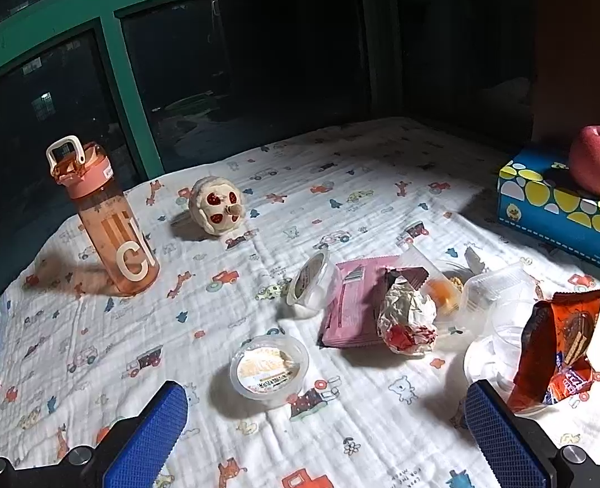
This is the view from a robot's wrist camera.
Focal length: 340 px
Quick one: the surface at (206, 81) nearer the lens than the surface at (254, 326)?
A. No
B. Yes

A

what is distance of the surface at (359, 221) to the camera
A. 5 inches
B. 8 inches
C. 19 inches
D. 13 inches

C

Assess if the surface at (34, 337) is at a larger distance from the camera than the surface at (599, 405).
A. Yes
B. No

A

